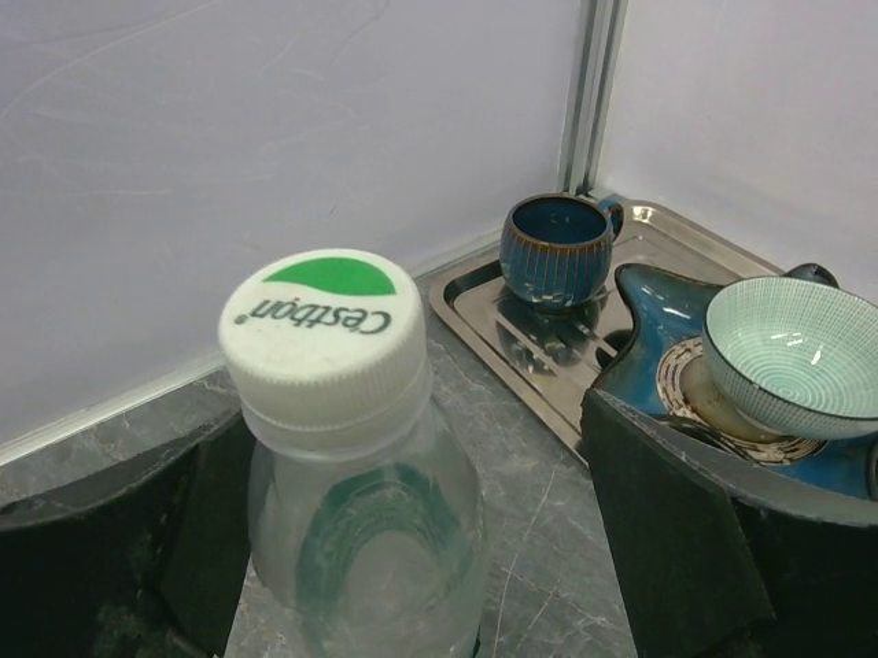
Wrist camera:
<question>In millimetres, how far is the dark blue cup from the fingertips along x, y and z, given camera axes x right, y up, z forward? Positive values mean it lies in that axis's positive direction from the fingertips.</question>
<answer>(87, 79, 225)</answer>
